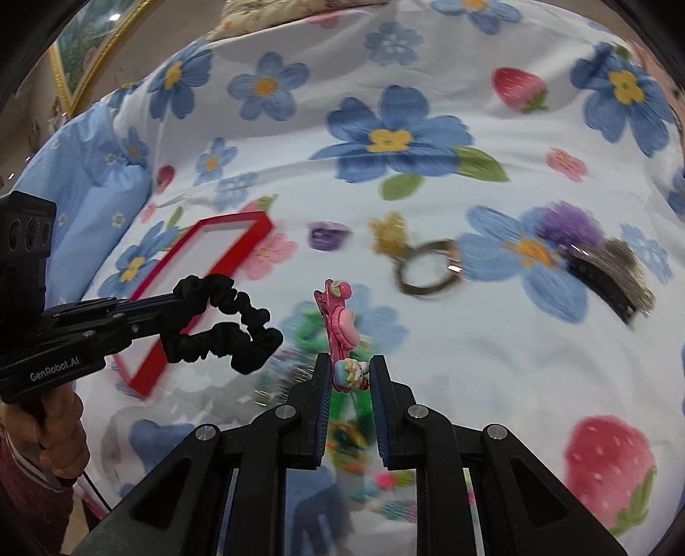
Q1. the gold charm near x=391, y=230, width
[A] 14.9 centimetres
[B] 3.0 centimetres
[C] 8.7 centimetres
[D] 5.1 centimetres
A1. [B] 3.0 centimetres

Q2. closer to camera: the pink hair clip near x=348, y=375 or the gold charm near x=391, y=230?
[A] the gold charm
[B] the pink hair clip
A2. [B] the pink hair clip

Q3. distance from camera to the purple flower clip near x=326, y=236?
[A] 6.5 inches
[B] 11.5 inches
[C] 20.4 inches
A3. [B] 11.5 inches

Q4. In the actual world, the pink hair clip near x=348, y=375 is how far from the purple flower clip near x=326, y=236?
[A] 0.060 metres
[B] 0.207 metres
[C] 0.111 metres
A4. [B] 0.207 metres

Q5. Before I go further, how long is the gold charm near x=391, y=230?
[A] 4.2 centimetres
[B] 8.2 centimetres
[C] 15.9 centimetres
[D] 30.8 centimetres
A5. [A] 4.2 centimetres

